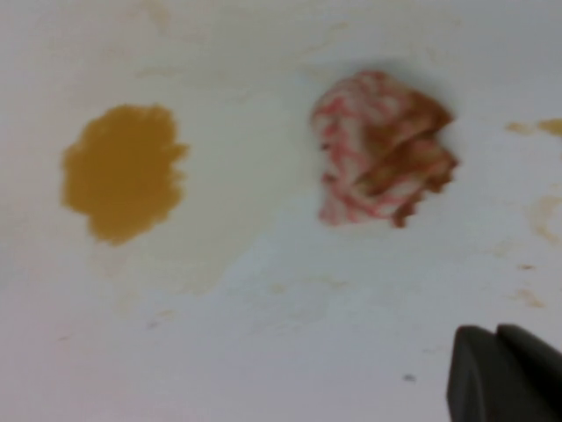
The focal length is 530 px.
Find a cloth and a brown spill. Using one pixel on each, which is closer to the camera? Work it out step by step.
Cloth: pixel (375, 127), depth ~ 36.8 cm
Brown spill: pixel (121, 179), depth ~ 46.8 cm
Compare the depths: 36.8 < 46.8
Closer to the camera: cloth
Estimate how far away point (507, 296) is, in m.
0.353
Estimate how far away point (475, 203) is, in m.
0.374
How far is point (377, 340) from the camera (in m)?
0.372
